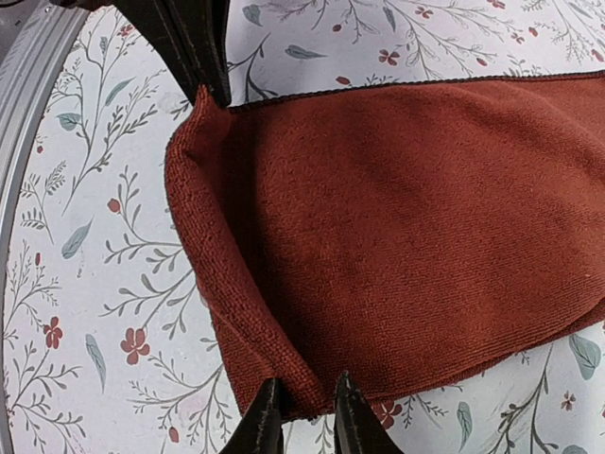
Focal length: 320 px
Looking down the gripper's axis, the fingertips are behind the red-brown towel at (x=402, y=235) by 5.6 centimeters.
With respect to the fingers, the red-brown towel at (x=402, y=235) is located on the right.
